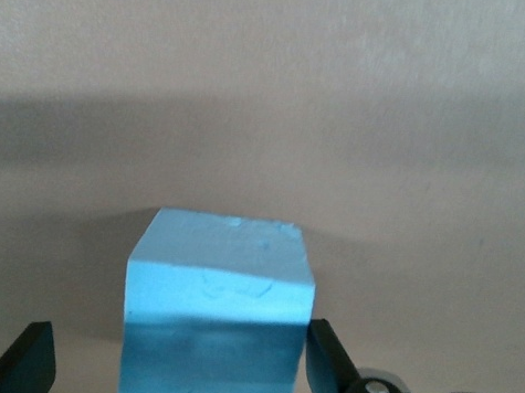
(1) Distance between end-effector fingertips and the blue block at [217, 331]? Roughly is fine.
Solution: Looks like 3 cm.
